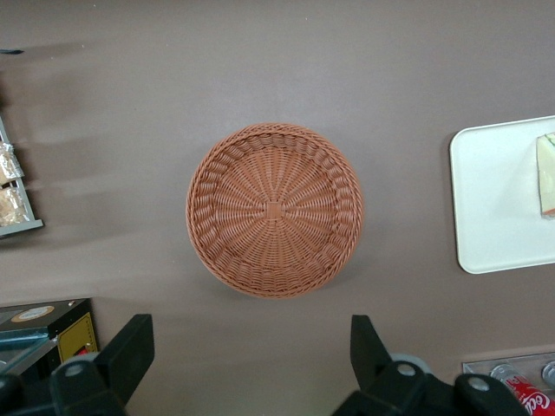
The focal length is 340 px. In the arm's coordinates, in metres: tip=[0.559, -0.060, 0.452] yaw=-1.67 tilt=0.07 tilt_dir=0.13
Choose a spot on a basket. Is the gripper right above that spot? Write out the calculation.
Basket: at (275, 211)
Spot straight below the gripper: (275, 216)
Offset right in the image ≈ 0.000 m
Offset up in the image ≈ 0.010 m
Image right, in the arm's axes = (cos(yaw), sin(yaw)) = (cos(-1.67), sin(-1.67)) = (-0.099, -0.995)
Image up, in the arm's axes = (-sin(yaw), cos(yaw)) = (0.995, -0.099)
Move = offset right × image right + offset up × image up = 0.000 × (-0.099, -0.995) + 0.010 × (0.995, -0.099) = (0.010, -0.001) m
Target = tip + move = (0.559, -0.060) + (0.010, -0.001) = (0.569, -0.061) m
Length of the move = √(0.010² + (-0.001)²) = 0.010 m
Lined up (within 0.02 m)? 0.010 < 0.02, so yes
